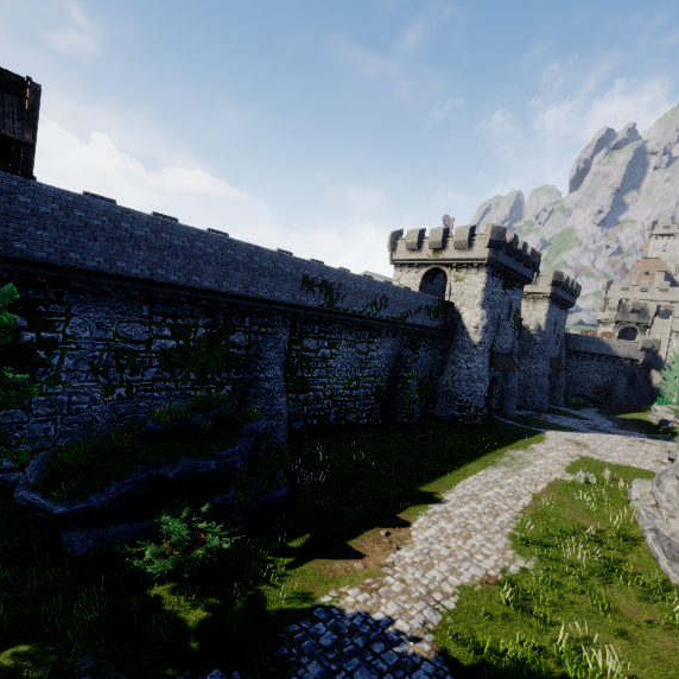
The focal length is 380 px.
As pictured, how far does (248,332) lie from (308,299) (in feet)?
13.2

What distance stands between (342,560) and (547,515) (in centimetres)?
980

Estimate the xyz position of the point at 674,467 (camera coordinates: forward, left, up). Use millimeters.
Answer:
(13920, -12089, -4585)

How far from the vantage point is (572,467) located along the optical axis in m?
23.8

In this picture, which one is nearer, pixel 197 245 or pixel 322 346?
pixel 197 245

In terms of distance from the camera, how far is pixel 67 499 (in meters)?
9.87

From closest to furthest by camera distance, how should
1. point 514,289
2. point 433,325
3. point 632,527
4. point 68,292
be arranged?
point 68,292 < point 632,527 < point 433,325 < point 514,289

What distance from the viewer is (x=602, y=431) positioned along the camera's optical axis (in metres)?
37.6

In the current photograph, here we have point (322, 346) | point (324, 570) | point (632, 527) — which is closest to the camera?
point (324, 570)

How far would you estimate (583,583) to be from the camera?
455 inches

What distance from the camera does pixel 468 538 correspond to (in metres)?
13.6

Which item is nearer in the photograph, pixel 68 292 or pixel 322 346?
pixel 68 292

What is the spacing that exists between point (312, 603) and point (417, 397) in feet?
69.9

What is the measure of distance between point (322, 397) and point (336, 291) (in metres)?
6.78

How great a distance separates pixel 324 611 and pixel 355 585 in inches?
55.0

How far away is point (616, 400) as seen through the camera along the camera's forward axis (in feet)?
189

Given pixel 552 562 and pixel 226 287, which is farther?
pixel 226 287

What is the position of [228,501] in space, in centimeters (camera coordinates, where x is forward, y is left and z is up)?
(1225, 359, -522)

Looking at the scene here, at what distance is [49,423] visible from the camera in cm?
1382

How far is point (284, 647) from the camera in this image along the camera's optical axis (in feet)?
26.3

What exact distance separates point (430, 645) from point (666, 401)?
185 ft

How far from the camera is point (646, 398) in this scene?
56.7 m

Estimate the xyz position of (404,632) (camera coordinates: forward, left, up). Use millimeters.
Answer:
(8939, -1508, -6831)
